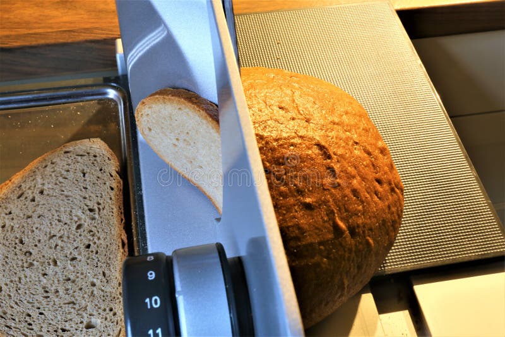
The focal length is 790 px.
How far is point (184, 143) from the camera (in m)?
0.505
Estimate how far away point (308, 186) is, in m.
0.446
